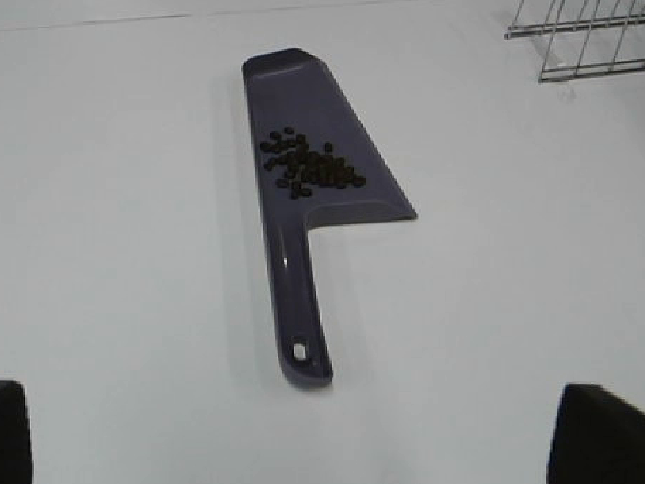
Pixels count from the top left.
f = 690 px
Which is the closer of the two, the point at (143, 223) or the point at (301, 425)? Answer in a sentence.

The point at (301, 425) is nearer.

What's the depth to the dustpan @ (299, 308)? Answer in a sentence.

The camera is 44.1 cm from the dustpan @ (299, 308).

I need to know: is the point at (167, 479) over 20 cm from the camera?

yes

